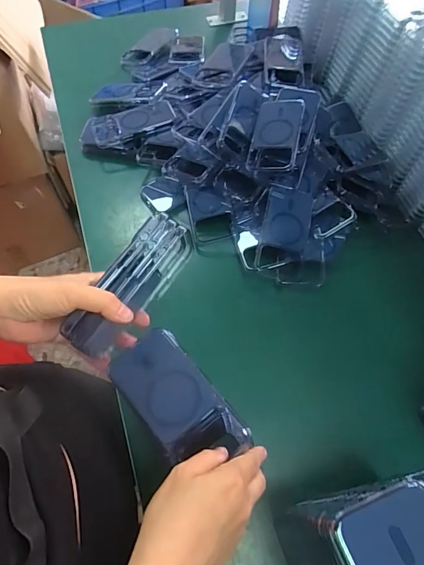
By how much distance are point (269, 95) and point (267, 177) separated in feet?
0.711

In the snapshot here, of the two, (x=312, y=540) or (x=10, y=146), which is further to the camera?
(x=10, y=146)

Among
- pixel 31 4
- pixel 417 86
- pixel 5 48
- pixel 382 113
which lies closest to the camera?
pixel 417 86

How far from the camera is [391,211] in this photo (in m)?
0.636

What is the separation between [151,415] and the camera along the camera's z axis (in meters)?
0.366

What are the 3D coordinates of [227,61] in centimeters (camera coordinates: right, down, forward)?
(2.9, -40.8, 70.6)

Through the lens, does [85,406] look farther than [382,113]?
No

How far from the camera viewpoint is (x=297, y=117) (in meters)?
0.612

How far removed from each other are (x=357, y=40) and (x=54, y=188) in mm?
933

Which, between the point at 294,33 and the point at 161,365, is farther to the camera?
the point at 294,33

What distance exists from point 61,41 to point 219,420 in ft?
3.285

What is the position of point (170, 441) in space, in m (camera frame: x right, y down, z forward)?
(-0.039, 0.148, 0.355)

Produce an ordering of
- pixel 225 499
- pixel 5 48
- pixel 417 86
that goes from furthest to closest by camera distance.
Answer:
pixel 5 48, pixel 417 86, pixel 225 499

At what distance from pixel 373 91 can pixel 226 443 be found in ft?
2.172

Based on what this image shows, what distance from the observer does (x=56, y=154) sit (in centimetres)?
113.7

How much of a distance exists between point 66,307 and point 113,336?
9.6cm

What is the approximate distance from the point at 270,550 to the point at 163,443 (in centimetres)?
21.9

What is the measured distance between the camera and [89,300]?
0.329 m

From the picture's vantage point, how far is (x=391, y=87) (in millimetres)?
659

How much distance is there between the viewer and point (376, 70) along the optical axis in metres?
0.675

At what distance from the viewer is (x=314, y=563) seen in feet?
1.417

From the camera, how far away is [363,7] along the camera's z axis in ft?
2.268

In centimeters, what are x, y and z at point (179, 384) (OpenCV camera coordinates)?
(-3.2, 10.2, 37.9)
